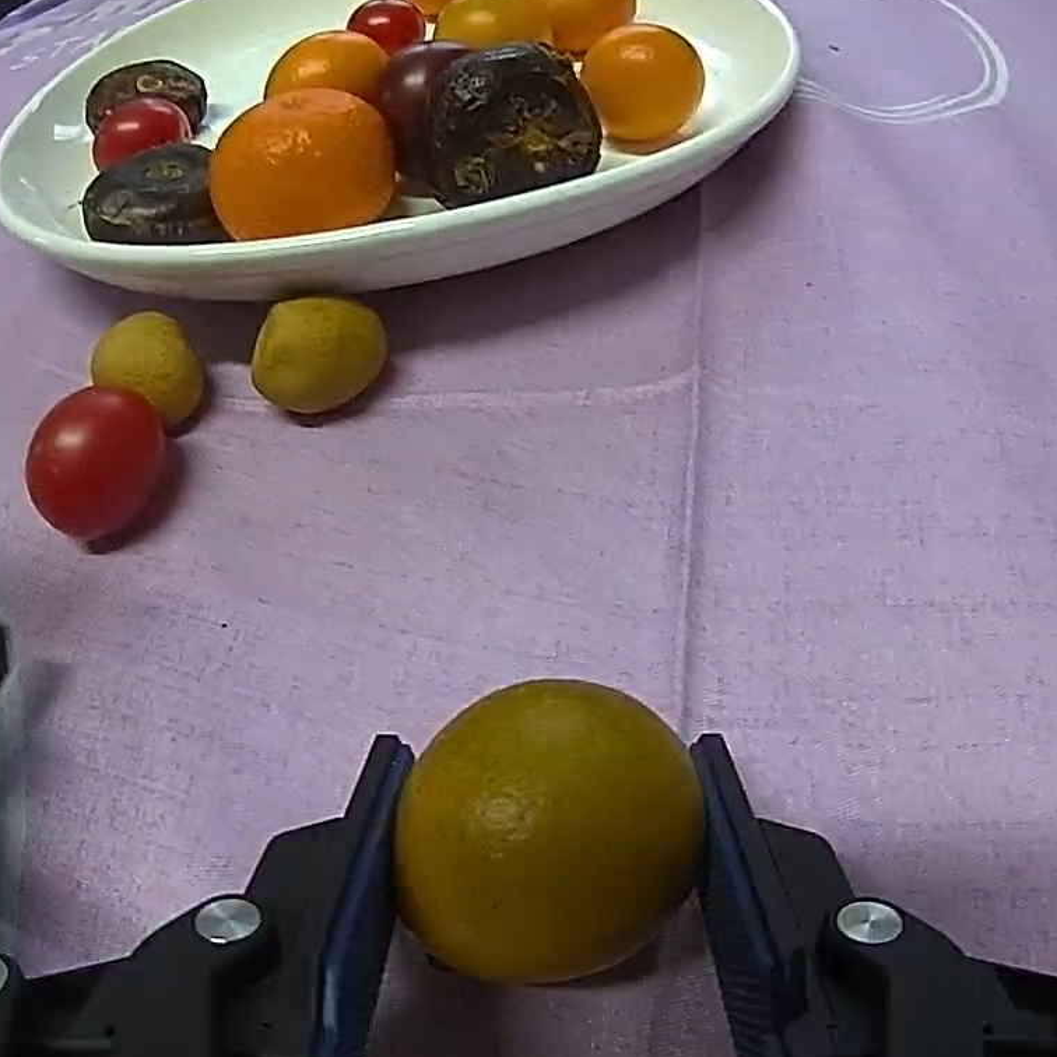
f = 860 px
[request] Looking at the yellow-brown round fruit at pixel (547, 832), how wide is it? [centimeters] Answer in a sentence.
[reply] The yellow-brown round fruit at pixel (547, 832) has a width of 3.7 cm.
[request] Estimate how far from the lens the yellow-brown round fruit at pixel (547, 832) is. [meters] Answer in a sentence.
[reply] From the viewpoint of this photo, the yellow-brown round fruit at pixel (547, 832) is 0.091 m away.
